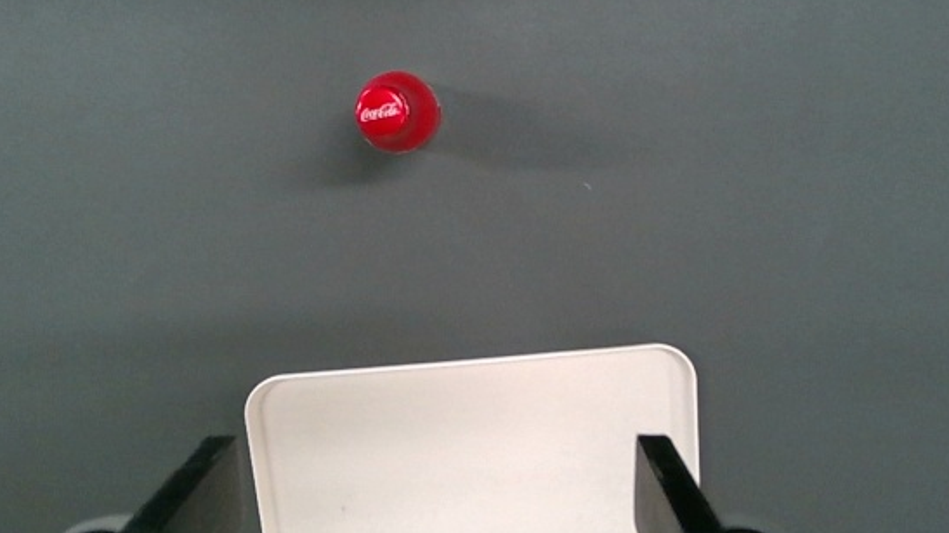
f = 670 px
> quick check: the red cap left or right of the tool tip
Left.
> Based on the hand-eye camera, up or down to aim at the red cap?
Up.
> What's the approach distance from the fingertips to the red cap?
22.2 centimeters.
